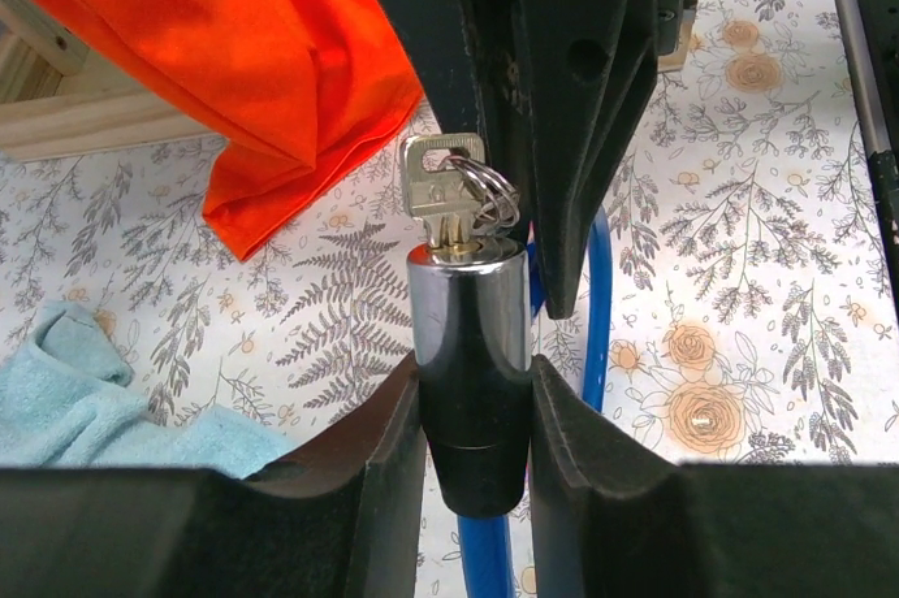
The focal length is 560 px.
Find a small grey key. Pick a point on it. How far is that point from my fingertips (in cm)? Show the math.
Where the fingertips would meet: at (481, 362), depth ≈ 14.9 cm
Small grey key: at (442, 202), depth ≈ 10.8 cm
Forward = object depth - fingertip depth = 10.8 - 14.9 = -4.1 cm
Right of the fingertips ≈ -0.7 cm
Down from the fingertips ≈ -3.6 cm
Total distance = sqrt(forward^2 + right^2 + down^2) = sqrt((-4.1)^2 + (-0.7)^2 + (-3.6)^2) = 5.5 cm
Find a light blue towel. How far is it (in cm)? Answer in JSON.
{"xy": [55, 415], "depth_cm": 32.7}
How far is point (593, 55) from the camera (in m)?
0.110
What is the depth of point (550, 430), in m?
0.092
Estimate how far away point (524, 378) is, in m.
0.117
